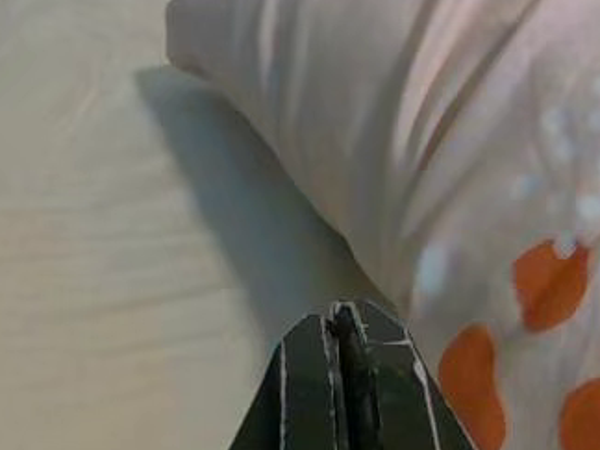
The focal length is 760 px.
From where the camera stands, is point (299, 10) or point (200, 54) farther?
point (200, 54)

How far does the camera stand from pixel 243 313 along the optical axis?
0.318 m

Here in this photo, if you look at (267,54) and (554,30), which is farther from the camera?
(267,54)

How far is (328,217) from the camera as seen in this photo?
0.300 metres

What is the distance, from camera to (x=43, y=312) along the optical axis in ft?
1.065

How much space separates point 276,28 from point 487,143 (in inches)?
5.05

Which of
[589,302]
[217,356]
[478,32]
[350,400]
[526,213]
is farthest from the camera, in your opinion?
[217,356]

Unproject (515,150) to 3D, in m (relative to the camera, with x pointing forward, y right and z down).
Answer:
(0.206, 0.058, -0.020)

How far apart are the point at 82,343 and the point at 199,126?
0.492ft

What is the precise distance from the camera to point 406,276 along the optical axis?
23.0cm

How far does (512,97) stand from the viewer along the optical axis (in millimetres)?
215

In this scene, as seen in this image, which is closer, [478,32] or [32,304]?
[478,32]

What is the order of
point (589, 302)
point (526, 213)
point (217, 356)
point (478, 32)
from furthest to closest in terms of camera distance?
point (217, 356)
point (478, 32)
point (526, 213)
point (589, 302)

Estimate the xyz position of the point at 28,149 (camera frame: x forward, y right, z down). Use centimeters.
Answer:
(40.9, -14.7, -4.1)

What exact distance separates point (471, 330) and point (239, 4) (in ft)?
0.647

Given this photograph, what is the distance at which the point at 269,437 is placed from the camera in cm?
7.8

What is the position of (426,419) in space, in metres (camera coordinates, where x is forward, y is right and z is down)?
(0.077, 0.013, 0.020)

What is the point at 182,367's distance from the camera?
30.0 centimetres

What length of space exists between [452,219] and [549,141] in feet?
0.109

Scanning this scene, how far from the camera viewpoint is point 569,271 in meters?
0.176

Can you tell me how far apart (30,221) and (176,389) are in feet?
0.425

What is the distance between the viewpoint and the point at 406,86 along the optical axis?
0.246 m
